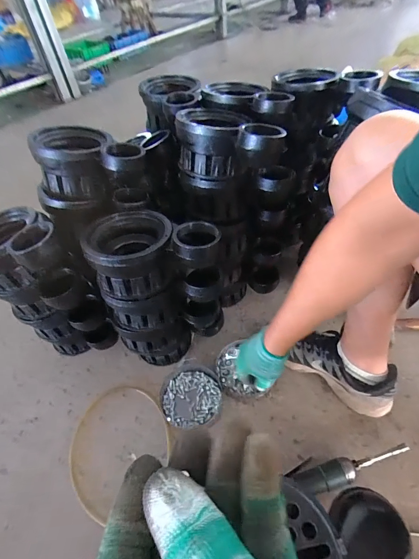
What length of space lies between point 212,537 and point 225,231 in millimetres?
564

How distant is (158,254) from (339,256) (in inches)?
9.90

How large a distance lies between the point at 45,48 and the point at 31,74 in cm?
58.7

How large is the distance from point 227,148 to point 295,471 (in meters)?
0.58

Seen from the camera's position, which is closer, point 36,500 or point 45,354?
point 36,500

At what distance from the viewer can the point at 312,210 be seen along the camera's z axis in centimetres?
81.2

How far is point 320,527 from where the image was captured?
0.867 ft

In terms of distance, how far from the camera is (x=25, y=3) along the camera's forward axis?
139.8 centimetres

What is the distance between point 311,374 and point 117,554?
2.001ft

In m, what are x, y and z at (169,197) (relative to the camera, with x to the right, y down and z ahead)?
(-0.088, -0.179, 0.645)

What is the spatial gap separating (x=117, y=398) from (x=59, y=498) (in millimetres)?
198

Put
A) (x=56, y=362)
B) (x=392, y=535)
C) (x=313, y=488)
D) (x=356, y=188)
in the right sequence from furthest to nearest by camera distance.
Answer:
(x=56, y=362)
(x=313, y=488)
(x=356, y=188)
(x=392, y=535)

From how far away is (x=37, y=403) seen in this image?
0.67 metres

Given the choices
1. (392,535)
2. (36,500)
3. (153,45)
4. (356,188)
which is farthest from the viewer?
(153,45)

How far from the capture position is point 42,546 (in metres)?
0.51

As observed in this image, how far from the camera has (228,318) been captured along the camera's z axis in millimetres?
755

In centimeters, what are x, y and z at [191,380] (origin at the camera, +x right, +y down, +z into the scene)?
(-4.1, 22.7, 66.7)

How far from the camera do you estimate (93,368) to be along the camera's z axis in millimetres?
708

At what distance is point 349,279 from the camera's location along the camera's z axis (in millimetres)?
353

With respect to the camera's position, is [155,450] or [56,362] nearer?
[155,450]

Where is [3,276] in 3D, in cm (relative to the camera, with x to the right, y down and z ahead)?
(-35.3, -0.5, 50.7)

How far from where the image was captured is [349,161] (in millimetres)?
398
